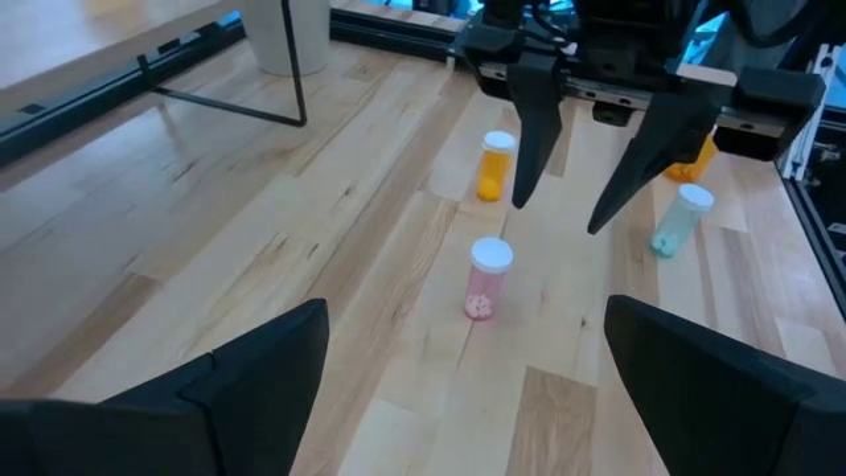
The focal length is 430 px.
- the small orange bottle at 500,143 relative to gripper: 2.0 in to the right, 0.4 in up and 11.0 in forward
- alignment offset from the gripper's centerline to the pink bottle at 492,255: 1.2 in to the right and 1.8 in down
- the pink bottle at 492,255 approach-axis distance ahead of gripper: 6.1 in
